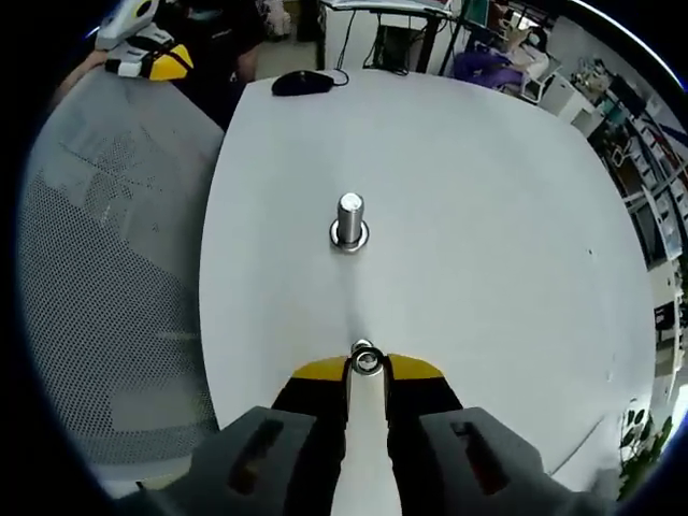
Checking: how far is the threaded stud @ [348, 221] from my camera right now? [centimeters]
17.4

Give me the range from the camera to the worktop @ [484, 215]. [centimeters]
25.2

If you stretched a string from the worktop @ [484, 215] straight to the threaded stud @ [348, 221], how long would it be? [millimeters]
185

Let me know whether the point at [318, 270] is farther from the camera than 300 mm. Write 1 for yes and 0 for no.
0

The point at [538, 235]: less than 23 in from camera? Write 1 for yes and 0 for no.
1

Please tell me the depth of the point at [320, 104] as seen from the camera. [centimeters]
30.9

